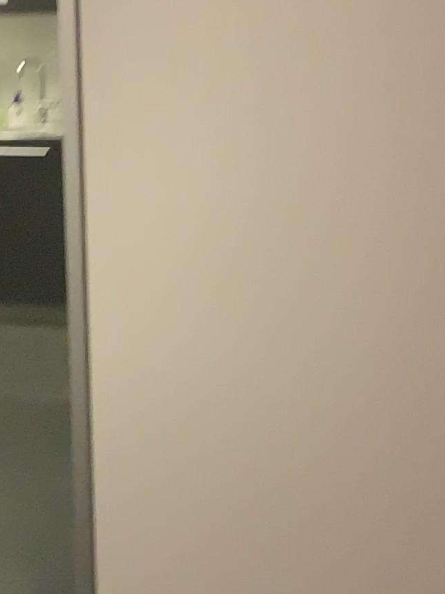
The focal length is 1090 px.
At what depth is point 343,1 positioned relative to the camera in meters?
1.87

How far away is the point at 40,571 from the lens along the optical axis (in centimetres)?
280

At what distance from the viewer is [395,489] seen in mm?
2063

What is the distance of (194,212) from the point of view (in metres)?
2.01

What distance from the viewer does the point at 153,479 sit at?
7.08 ft

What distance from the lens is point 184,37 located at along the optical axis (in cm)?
194

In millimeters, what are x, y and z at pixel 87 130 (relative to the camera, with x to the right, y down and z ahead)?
(-250, -309, 2006)

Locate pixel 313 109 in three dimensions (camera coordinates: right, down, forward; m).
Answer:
(0.16, -0.33, 1.93)

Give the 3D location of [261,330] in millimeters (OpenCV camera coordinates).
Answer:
(71, 62, 2040)

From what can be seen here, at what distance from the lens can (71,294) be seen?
2.11m

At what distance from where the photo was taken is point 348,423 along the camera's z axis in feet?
6.73

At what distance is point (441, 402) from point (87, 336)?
2.19 ft

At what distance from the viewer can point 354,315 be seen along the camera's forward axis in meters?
2.00
